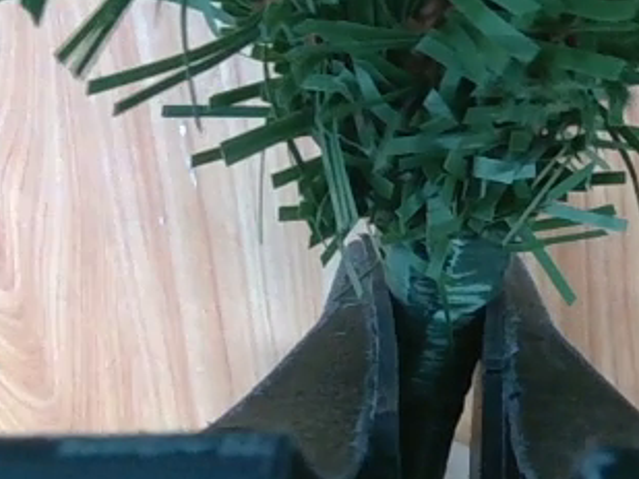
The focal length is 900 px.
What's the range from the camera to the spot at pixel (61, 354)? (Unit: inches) About 8.5 inches
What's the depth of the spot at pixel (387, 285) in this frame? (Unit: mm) About 115 millimetres
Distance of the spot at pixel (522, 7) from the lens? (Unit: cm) About 8.1 centimetres
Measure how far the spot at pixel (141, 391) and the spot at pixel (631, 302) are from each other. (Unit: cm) About 11.0 centimetres
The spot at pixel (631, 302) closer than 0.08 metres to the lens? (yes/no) No
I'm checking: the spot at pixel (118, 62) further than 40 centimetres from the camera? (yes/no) No
